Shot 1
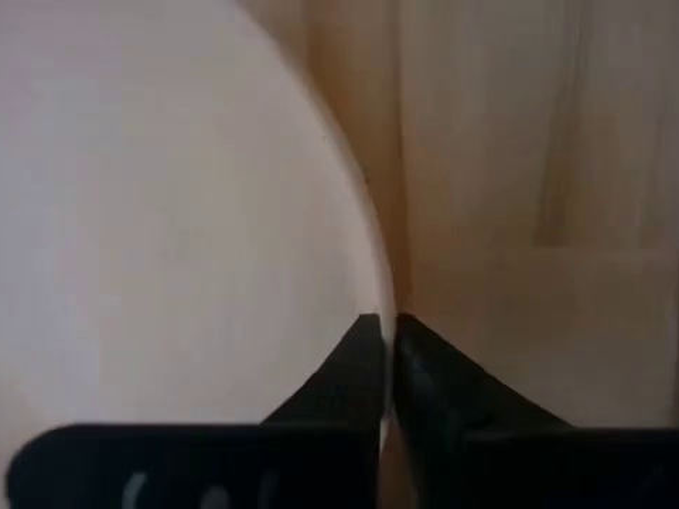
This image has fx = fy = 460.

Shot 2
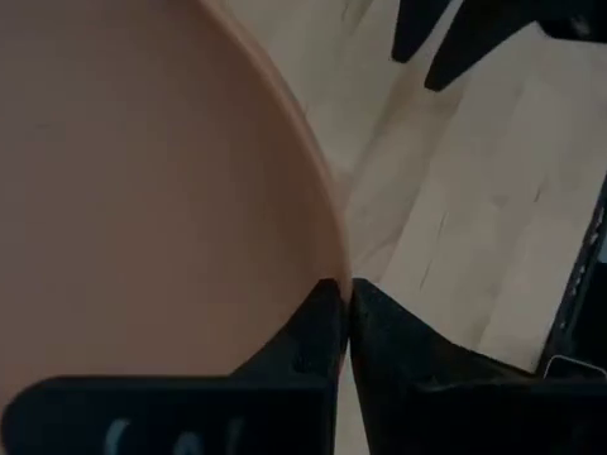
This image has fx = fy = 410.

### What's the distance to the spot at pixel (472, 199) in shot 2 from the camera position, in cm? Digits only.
31.0

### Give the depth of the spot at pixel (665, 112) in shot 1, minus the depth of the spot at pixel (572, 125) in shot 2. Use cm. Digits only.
-26.3

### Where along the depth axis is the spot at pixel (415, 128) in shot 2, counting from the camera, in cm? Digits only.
29.9

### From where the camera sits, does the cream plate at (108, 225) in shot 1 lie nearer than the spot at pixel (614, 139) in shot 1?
No.

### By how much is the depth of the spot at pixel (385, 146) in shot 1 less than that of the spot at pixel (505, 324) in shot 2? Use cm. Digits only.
20.5

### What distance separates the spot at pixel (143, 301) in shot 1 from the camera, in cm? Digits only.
13.6

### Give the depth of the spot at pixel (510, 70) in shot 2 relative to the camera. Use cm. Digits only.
32.9

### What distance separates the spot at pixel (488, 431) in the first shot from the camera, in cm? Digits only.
5.6

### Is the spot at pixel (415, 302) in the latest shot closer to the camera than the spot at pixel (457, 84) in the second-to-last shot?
No.

